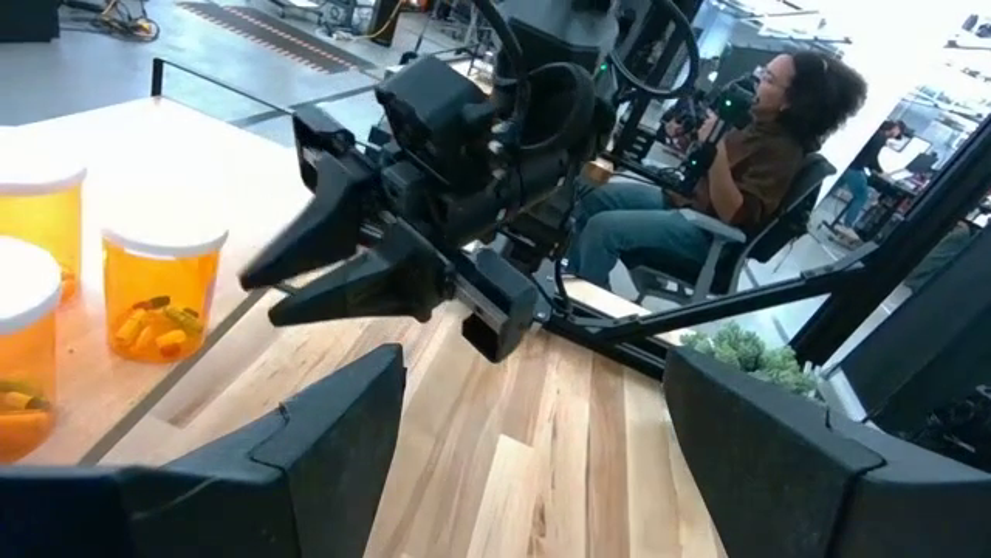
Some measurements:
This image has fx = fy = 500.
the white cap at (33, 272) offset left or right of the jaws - 6.1 in left
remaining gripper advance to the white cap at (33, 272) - 2.0 in
